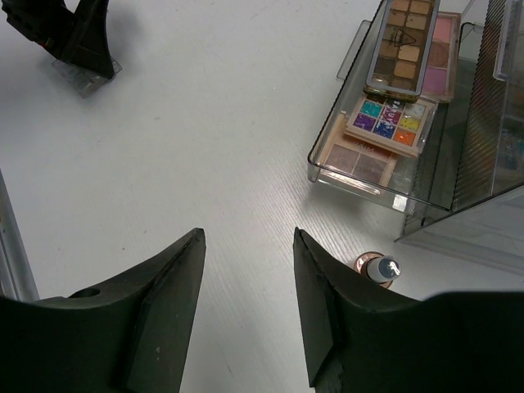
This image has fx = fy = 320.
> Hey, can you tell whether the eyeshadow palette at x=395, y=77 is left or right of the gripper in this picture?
right
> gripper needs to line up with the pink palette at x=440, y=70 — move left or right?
right
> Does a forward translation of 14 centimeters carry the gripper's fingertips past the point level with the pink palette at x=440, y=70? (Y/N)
N
